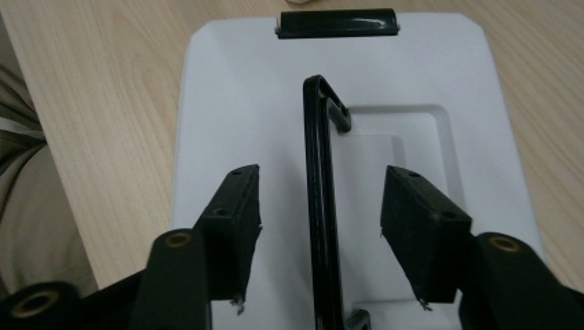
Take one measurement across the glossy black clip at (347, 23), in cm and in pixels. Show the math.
Physical span ≈ 6.8 cm
Opposite edges: (278, 25), (395, 22)
Span in pixels = sqrt((395 - 278)^2 + (25 - 22)^2) = 117 px
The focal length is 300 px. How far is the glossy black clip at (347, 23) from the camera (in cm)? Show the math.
Distance from the camera = focal length * physical span / span in pixels = 300 * 6.8 / 117 = 17.4 cm
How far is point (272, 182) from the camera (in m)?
0.154
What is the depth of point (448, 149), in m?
0.160
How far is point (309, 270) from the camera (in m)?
0.145
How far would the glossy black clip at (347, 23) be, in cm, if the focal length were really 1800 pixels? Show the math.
Distance from the camera = focal length * physical span / span in pixels = 1800 * 6.8 / 117 = 104.6 cm
